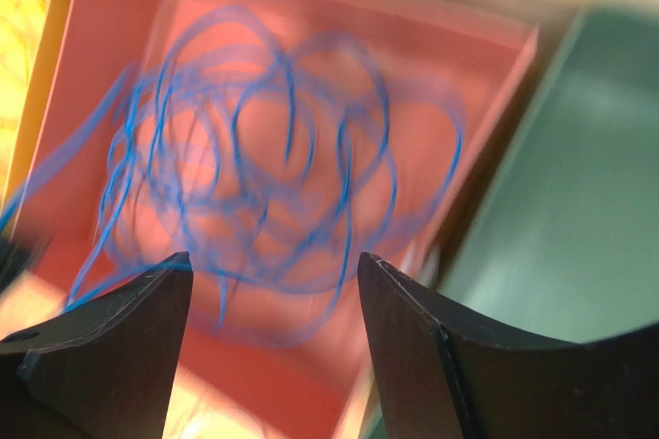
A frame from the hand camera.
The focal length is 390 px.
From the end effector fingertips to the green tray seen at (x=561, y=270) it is 5 in.
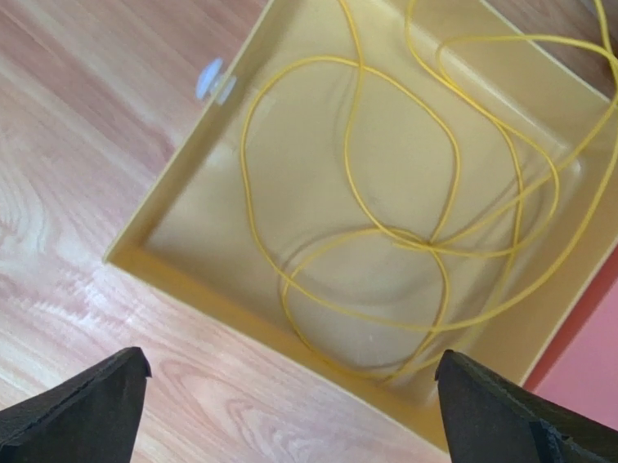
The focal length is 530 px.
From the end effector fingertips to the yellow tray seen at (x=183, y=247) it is 6 in.
